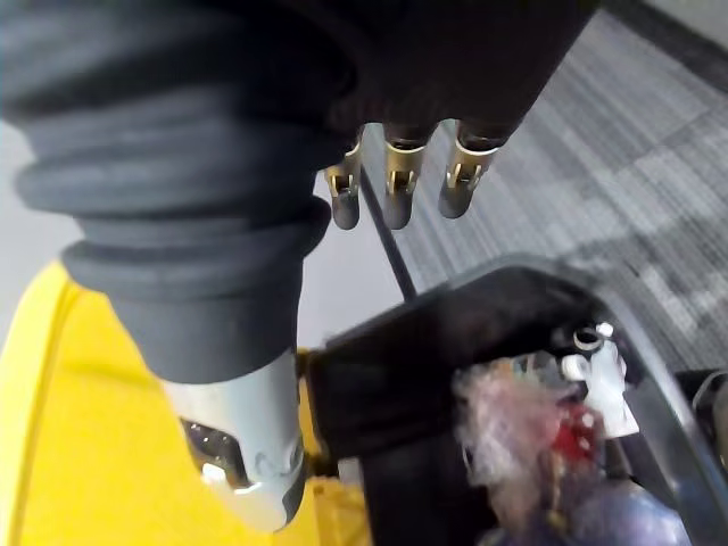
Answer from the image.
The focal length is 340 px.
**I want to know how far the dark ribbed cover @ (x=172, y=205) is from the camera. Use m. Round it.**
0.04 meters

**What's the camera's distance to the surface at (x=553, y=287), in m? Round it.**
0.24 meters

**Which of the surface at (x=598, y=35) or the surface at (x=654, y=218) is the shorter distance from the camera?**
the surface at (x=654, y=218)

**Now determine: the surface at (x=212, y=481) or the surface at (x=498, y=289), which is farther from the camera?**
the surface at (x=498, y=289)

